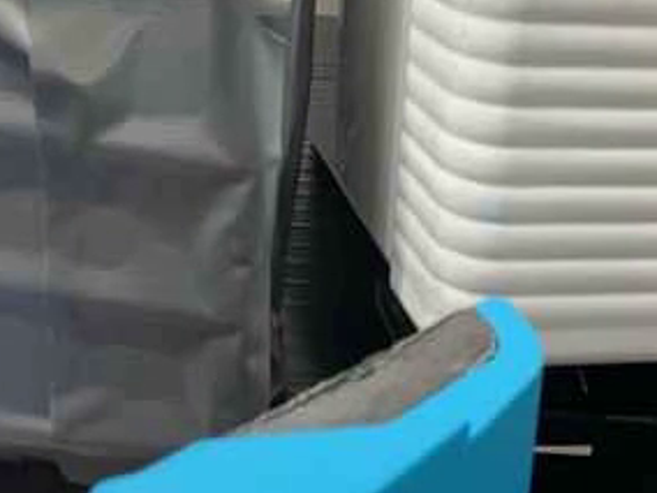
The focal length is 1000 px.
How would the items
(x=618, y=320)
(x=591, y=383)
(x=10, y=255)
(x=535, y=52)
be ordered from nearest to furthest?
(x=535, y=52), (x=618, y=320), (x=10, y=255), (x=591, y=383)

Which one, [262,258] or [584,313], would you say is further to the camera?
[262,258]

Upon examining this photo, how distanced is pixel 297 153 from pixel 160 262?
0.038 meters

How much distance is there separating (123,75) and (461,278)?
77 millimetres

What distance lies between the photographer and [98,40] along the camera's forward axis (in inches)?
7.71

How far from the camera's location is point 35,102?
0.202m

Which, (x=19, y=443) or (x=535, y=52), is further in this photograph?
(x=19, y=443)

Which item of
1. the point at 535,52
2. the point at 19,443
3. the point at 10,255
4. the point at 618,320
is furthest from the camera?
the point at 19,443

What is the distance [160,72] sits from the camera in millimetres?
198

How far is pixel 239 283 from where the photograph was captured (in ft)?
0.711

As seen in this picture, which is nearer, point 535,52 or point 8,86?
point 535,52

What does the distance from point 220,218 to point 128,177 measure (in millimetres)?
21

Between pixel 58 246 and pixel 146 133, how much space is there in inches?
1.31

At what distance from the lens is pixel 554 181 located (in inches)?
7.24

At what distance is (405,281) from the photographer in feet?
0.709

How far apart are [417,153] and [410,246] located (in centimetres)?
2.0

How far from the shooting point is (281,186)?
0.212 meters

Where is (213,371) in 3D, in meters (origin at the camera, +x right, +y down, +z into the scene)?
(-0.025, 0.028, 0.227)

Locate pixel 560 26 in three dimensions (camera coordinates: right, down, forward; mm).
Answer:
(41, -39, 174)

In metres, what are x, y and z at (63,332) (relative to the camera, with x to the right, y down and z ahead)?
(-0.058, 0.019, 0.225)

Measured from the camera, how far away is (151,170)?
0.207 metres

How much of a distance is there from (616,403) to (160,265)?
0.129 metres

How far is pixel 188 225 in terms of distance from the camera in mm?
212
